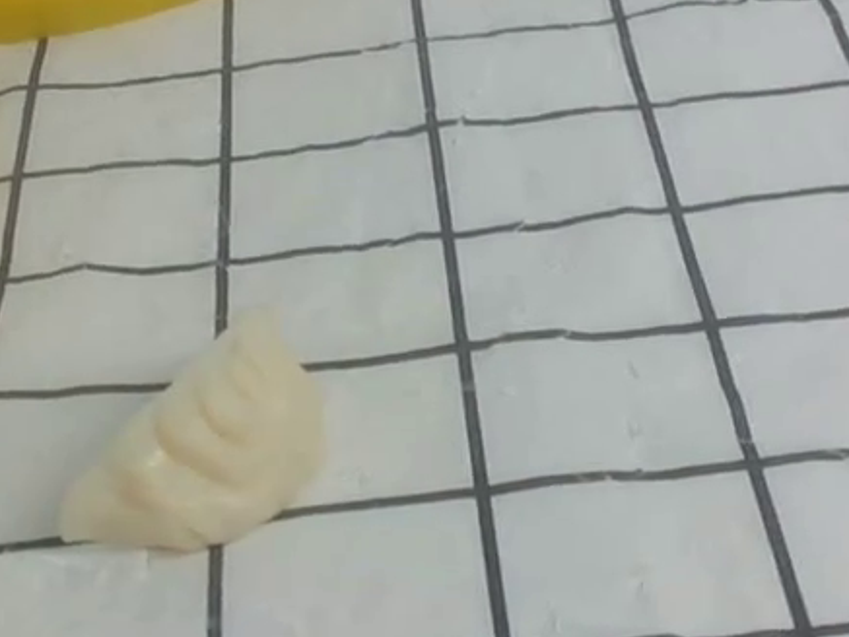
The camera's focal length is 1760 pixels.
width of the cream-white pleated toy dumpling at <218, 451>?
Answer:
2.8 cm.
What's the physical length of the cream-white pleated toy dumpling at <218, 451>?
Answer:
4.5 cm.
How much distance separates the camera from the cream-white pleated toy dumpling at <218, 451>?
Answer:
30.1 cm.
